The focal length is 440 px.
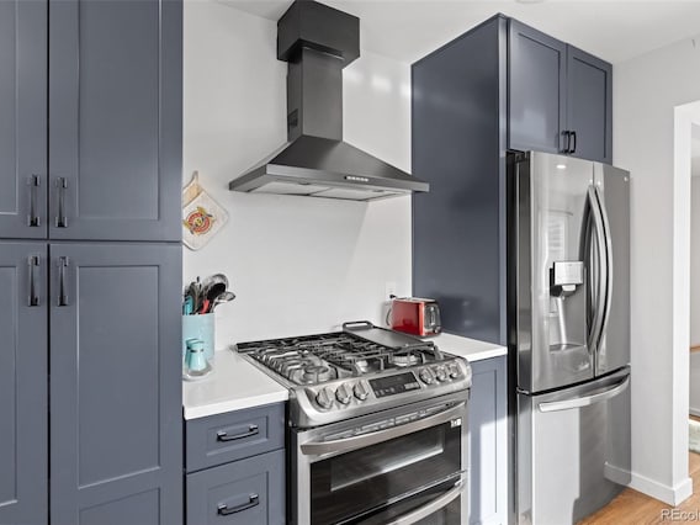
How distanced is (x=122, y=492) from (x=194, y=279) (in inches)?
37.4

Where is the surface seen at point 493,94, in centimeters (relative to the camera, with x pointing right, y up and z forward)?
(71, 84, 218)

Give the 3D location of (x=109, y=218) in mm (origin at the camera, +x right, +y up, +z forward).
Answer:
(-709, 129, 1280)

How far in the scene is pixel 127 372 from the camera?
4.30 feet

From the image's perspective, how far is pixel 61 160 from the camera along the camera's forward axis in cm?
122

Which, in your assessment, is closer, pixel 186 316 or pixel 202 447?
pixel 202 447

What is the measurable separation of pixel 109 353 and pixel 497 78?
6.74 feet

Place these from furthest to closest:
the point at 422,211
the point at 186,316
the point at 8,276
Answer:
the point at 422,211
the point at 186,316
the point at 8,276

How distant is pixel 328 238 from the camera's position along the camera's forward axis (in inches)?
96.2

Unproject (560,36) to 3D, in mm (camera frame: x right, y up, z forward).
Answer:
(1143, 1230, 2387)

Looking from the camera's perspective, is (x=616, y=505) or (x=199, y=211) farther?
(x=616, y=505)

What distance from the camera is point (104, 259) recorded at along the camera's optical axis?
4.18ft

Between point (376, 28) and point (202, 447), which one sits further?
point (376, 28)

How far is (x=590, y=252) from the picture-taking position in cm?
228

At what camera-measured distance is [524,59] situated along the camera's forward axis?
2.24 metres

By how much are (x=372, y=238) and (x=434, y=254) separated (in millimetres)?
374

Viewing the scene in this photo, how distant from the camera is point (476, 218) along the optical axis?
230 centimetres

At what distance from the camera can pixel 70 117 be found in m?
1.23

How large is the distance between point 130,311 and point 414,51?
2.13 metres

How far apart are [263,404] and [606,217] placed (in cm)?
201

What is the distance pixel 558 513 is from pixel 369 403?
52.5 inches

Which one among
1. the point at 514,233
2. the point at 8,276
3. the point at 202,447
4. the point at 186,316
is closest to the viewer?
the point at 8,276

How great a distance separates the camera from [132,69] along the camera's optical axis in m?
1.32
